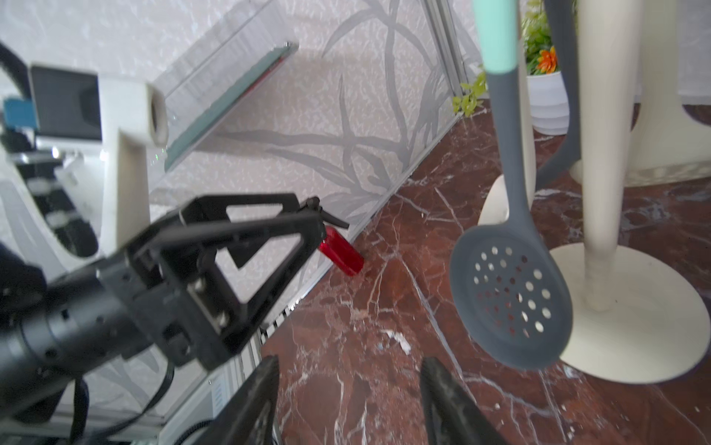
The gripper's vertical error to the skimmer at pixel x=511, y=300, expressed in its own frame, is 4.0 centimetres down.
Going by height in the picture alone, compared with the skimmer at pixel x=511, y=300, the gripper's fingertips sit lower.
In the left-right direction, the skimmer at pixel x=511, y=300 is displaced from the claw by 11.9 centimetres right.
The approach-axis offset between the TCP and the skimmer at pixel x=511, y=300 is 7.8 centimetres.
